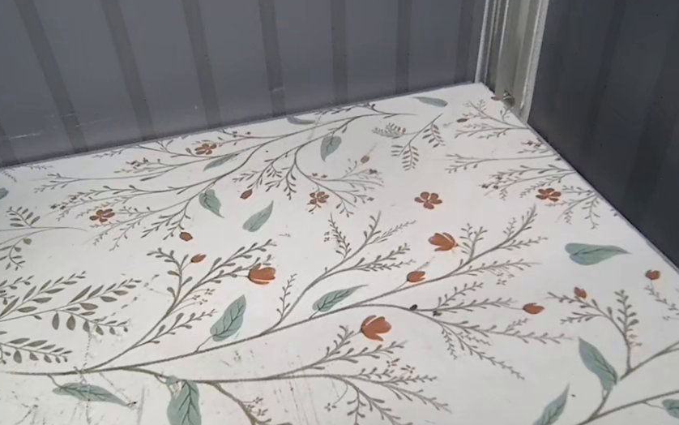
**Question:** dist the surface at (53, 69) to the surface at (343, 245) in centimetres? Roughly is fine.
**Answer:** about 27 centimeters

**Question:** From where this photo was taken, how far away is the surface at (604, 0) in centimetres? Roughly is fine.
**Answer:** about 40 centimeters

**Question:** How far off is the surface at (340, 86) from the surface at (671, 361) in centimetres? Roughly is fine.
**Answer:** about 33 centimeters

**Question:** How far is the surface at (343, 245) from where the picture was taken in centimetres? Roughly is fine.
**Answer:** about 32 centimeters

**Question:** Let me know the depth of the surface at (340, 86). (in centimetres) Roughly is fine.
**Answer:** about 49 centimeters

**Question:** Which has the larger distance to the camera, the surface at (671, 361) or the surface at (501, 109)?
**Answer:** the surface at (501, 109)

